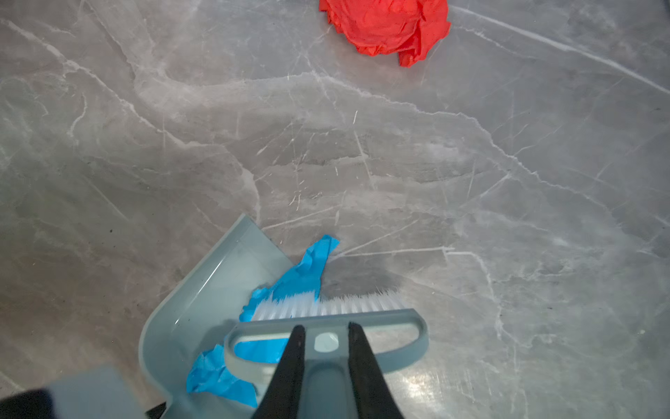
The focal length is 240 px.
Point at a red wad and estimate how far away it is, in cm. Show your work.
Position in the image: (384, 25)
Edge pixels: (340, 33), (448, 33)
Size in pixels = 448 − 340 = 108 px
True size ≈ 8.6 cm
Depth = focal length × true size ÷ size in pixels = 240 × 8.6 ÷ 108 = 19.1 cm
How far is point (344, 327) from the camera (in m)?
0.091
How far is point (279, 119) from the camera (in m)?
0.209
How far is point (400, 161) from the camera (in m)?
0.197
